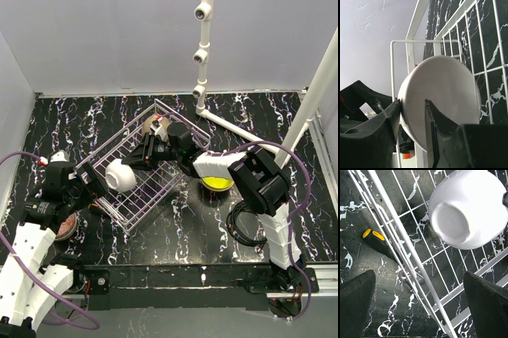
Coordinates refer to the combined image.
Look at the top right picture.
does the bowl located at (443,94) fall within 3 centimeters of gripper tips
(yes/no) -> no
